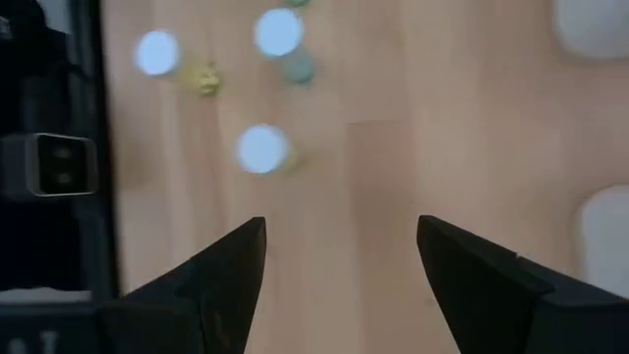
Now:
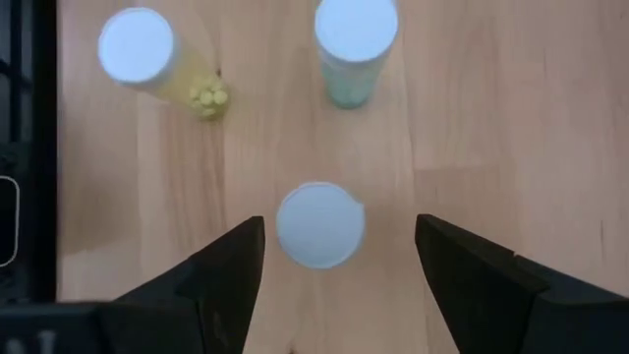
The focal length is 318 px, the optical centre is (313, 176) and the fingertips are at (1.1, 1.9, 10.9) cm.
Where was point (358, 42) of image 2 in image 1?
[280, 44]
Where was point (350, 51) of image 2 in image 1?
[277, 49]
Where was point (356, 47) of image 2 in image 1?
[278, 46]
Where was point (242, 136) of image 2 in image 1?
[230, 106]
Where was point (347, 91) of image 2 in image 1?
[289, 72]
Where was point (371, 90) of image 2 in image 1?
[313, 69]
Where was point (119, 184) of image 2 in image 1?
[151, 143]
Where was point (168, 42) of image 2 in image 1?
[176, 51]
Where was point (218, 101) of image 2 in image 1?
[212, 83]
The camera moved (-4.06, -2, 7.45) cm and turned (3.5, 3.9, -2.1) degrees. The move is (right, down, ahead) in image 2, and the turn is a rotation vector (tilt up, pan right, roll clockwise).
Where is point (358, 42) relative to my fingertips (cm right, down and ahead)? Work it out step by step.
In image 1: (280, 44)
Lens distortion: small
With the camera's turn undone = (280, 44) rotated by (-3.5, -3.9, 2.1) degrees = (263, 64)
Shift in x = 263 - 358 = -95 px
Pixels from centre = 263 - 313 = -50 px
Depth = (focal length * move right - pixels from centre * move ahead) / shift = (318 * (-4.06) - (-50) * 7.45) / (-95) = (-1291.08 - (-372.5)) / (-95) = -918.58 / (-95) = 9.7 cm
Right of the camera = (x - centre x) * depth / focal length = (358 - 313) * 9.7 / 318 = 1.4 cm
Down from the camera = (y - centre y) * depth / focal length = (42 - 176) * 9.7 / 318 = -4.1 cm
Offset = (right, down, depth) - fingertips = (1.4, -4.1, 9.7) - (1.1, 1.9, 10.9) = (0.3, -6.0, -1.2) cm
Between the fingers? no
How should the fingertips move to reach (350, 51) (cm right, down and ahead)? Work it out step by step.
In image 1: (277, 49)
Lens distortion: small
With the camera's turn undone = (277, 49) rotated by (-3.5, -3.9, 2.1) degrees = (260, 68)
Shift in x = 260 - 350 = -90 px
Pixels from centre = 260 - 313 = -53 px
Depth = (focal length * move right - pixels from centre * move ahead) / shift = (318 * (-4.06) - (-53) * 7.45) / (-90) = (-1291.08 - (-394.85)) / (-90) = -896.23 / (-90) = 10.0 cm
Right of the camera = (x - centre x) * depth / focal length = (350 - 313) * 10.0 / 318 = 1.2 cm
Down from the camera = (y - centre y) * depth / focal length = (51 - 176) * 10.0 / 318 = -3.9 cm
Offset = (right, down, depth) - fingertips = (1.2, -3.9, 10.0) - (1.1, 1.9, 10.9) = (0.1, -5.8, -0.9) cm
Between the fingers? no
